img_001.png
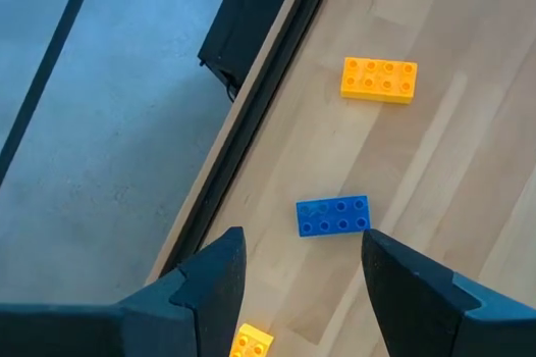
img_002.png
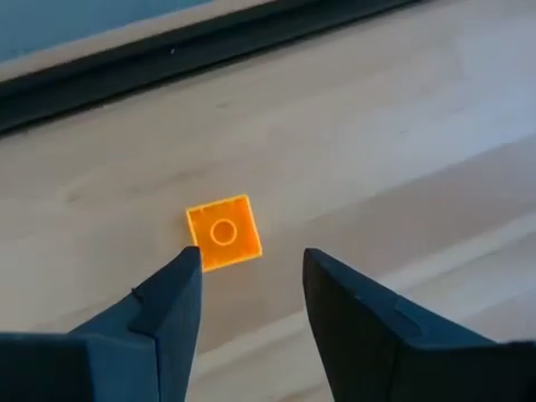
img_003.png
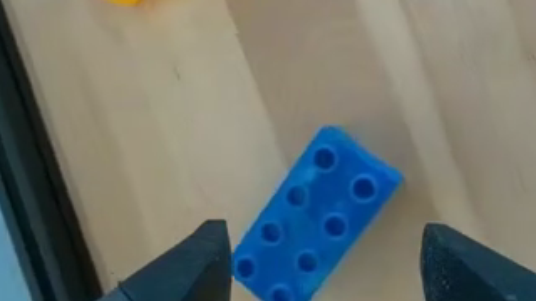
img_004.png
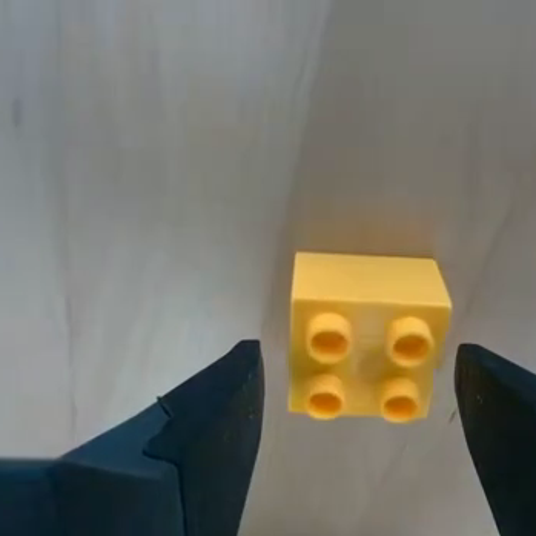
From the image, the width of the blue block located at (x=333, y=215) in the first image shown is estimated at 3.3 cm.
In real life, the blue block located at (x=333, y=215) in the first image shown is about 6.4 cm long.
